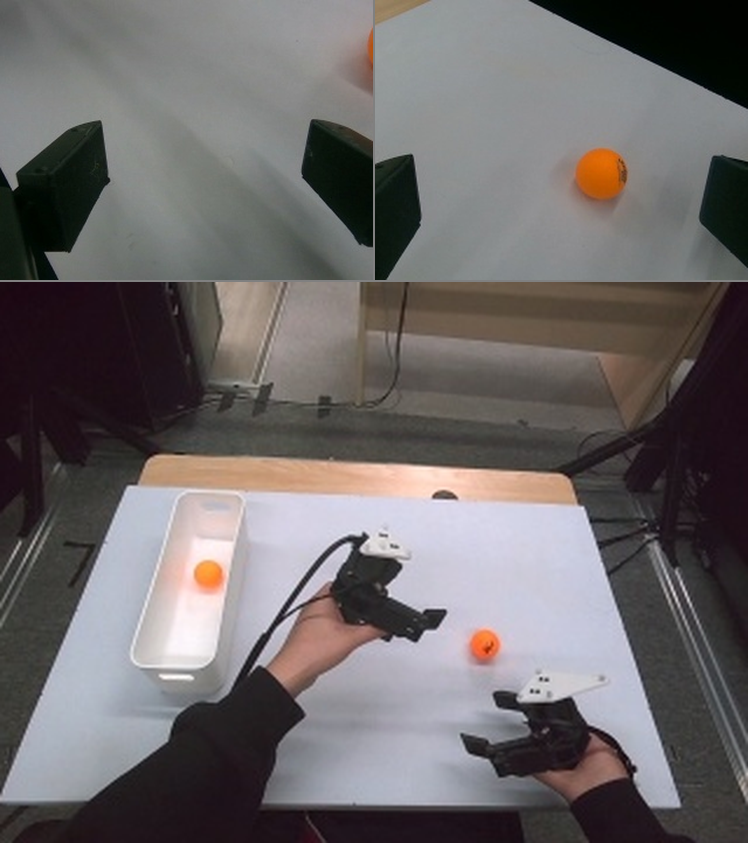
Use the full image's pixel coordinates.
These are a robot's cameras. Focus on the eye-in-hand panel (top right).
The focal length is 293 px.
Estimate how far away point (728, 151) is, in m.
0.303
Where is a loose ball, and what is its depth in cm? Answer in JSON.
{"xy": [603, 174], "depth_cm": 21.6}
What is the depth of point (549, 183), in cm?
24.2
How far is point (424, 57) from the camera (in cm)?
30.4
